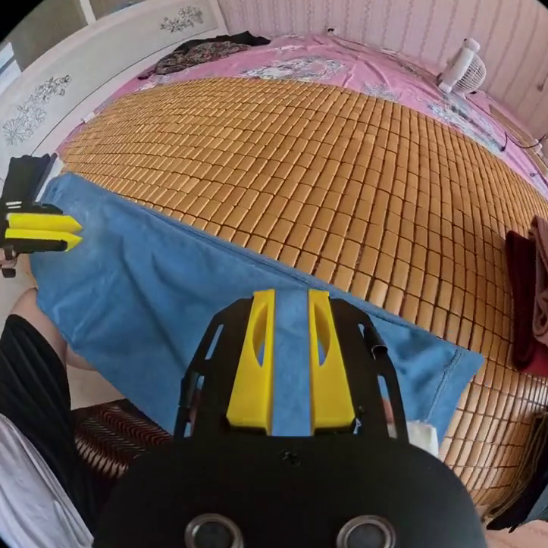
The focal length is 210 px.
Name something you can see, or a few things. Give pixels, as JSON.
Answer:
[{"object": "small white fan", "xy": [464, 68]}]

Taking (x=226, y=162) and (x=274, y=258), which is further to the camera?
(x=226, y=162)

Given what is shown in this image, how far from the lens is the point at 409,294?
23.5cm

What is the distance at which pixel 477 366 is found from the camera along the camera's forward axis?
0.182 metres

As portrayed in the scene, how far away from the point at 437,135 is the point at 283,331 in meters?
0.586

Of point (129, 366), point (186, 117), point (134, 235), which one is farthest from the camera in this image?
point (186, 117)

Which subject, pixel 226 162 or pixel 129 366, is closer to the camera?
pixel 129 366

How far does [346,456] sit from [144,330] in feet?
0.929

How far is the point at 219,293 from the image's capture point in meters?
0.257

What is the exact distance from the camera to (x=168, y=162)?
0.380 meters

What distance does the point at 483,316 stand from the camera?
0.681 ft

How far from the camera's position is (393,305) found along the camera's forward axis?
231mm

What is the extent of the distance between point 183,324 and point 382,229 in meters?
0.293

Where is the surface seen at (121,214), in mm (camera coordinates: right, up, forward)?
(-279, 112, 329)

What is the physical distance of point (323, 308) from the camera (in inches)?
3.90

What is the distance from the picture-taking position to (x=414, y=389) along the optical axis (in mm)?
189

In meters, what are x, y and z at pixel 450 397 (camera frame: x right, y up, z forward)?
(0.219, -0.151, 0.176)

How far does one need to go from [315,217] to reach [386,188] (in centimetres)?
13.8
